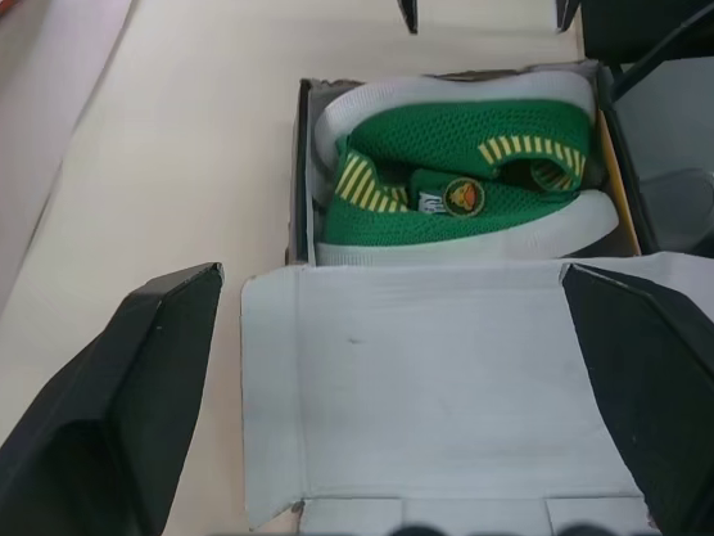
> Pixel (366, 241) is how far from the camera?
~0.258 m.
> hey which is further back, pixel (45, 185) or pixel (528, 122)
Pixel (45, 185).
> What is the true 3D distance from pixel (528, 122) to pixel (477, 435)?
~0.165 m.
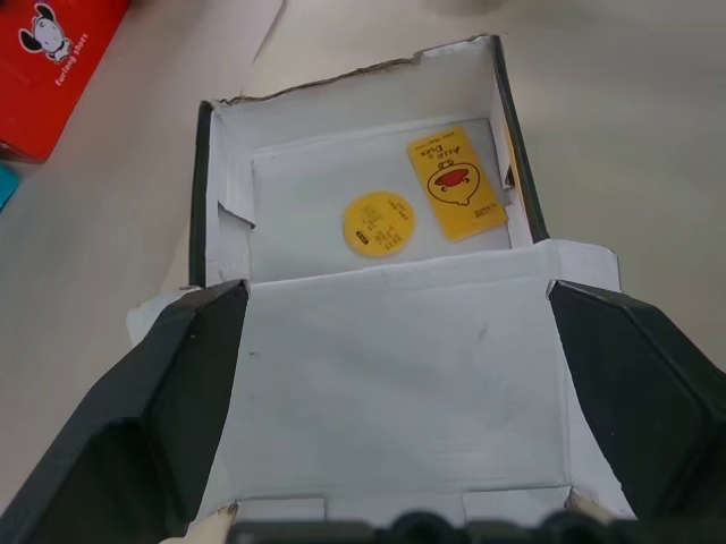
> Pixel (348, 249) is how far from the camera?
~0.266 m.
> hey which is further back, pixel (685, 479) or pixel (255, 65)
Pixel (255, 65).
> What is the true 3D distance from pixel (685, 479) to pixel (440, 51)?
~0.221 m.
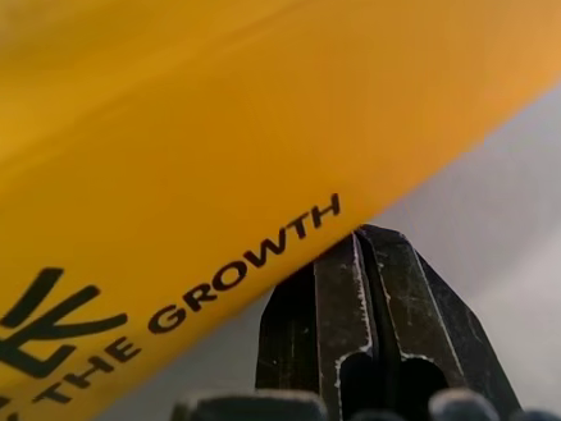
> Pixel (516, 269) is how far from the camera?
~0.103 m.
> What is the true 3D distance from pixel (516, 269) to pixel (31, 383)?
~0.090 m.
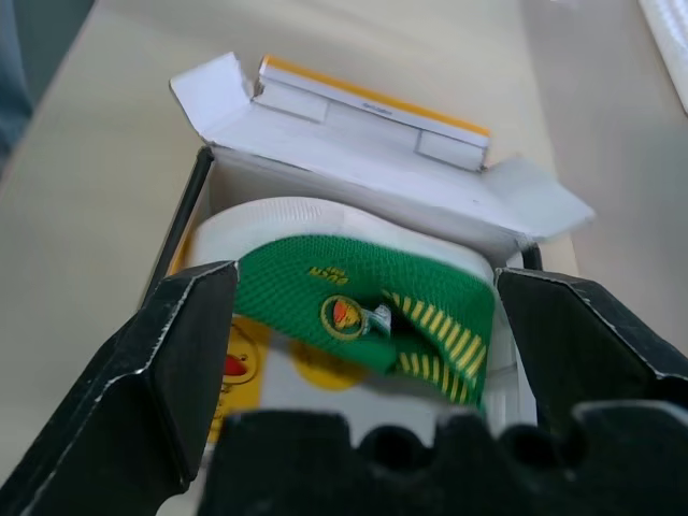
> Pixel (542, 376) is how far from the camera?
~0.082 m.
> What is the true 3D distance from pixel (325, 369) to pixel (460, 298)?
~0.076 m.
